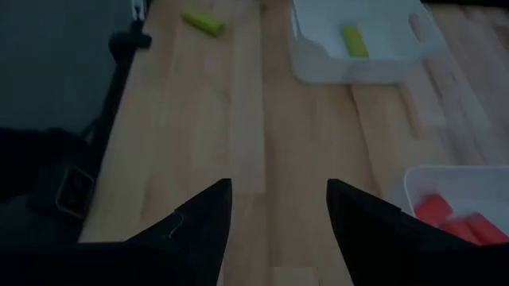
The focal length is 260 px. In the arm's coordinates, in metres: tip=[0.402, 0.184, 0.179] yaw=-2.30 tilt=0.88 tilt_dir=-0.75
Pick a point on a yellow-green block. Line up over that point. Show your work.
Yellow-green block: at (353, 40)
Spot straight below the gripper: (262, 250)
Error right in the picture ≈ 0.154 m
Error up in the picture ≈ 0.327 m
Picture right, in the arm's axes = (cos(yaw), sin(yaw)) = (cos(-2.30), sin(-2.30)) = (-0.666, -0.746)
Picture up, in the arm's axes = (-sin(yaw), cos(yaw)) = (0.746, -0.666)
Move = error right × picture right + error up × picture up = 0.154 × (-0.666, -0.746) + 0.327 × (0.746, -0.666) = (0.141, -0.333) m
Target = tip + move = (0.402, 0.184) + (0.141, -0.333) = (0.543, -0.149) m
Distance to move = √(0.141² + (-0.333)²) = 0.362 m
Lined up before moving (within 0.02 m)? 0.362 ≥ 0.02, so no
